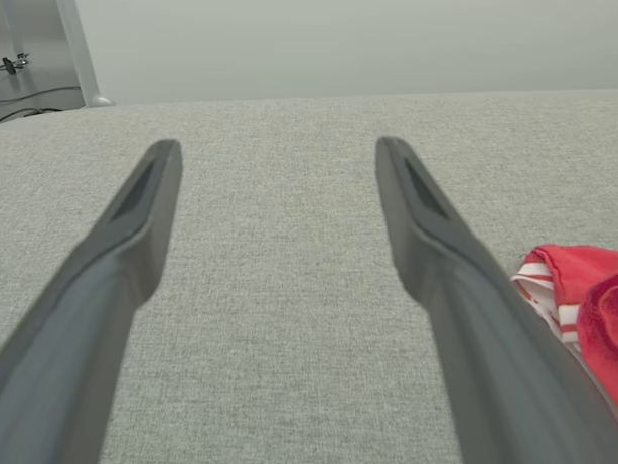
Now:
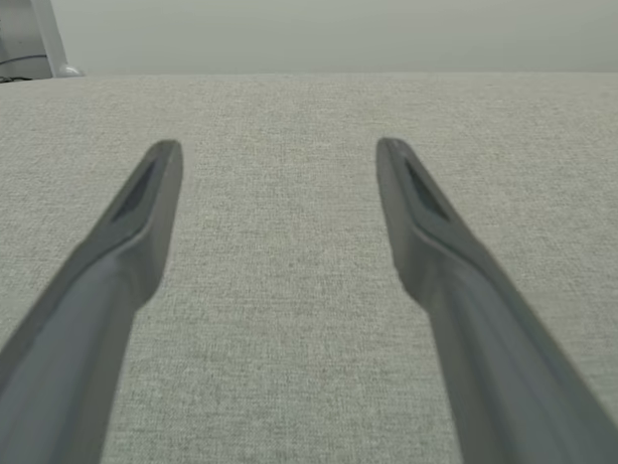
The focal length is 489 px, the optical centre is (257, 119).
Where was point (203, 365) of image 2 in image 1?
[245, 348]
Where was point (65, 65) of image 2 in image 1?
[97, 95]
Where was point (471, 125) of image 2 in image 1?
[477, 139]
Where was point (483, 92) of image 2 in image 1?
[489, 109]
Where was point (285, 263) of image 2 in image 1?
[312, 262]
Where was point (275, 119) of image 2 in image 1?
[298, 138]
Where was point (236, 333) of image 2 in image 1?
[271, 321]
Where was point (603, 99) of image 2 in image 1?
[601, 112]
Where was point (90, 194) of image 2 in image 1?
hidden
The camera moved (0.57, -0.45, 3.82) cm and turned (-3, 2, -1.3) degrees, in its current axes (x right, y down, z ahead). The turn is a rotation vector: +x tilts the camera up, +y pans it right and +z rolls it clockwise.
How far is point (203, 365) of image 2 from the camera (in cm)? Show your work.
In image 1: (245, 348)
Lens distortion: small
With the camera's turn undone = (245, 348) rotated by (3, -2, 1.3) degrees = (224, 317)
Parallax in y = 317 − 365 = -48 px
Pixels from centre = 317 − 119 = 198 px
Depth = (focal length × move down − pixels from centre × move ahead) ÷ parallax = (489 × (-0.45) − 198 × 3.82) ÷ (-48) = (-220.05 − 756.36) ÷ (-48) = -976.41 ÷ (-48) = 20.3 cm
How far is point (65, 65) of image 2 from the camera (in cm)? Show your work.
In image 1: (97, 95)
Lens distortion: small
With the camera's turn undone = (97, 95) rotated by (3, -2, 1.3) degrees = (78, 65)
Parallax in x = 78 − 65 = 13 px
Pixels from centre = 78 − 257 = -179 px
Depth = (focal length × move right − pixels from centre × move ahead) ÷ parallax = (489 × 0.57 − (-179) × 3.82) ÷ 13 = (278.73 − (-683.78)) ÷ 13 = 962.51 ÷ 13 = 74.0 cm
